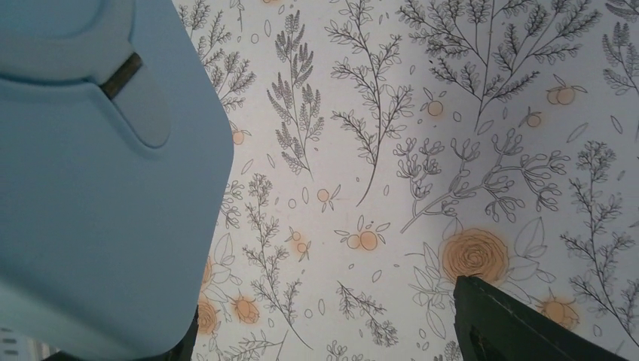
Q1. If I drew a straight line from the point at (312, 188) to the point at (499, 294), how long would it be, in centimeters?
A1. 15.2 cm

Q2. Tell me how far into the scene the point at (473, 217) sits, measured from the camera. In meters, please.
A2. 0.197 m

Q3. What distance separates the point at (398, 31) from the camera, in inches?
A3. 7.8 in

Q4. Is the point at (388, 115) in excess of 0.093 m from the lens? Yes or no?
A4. yes

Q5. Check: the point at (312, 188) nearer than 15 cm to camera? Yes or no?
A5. no

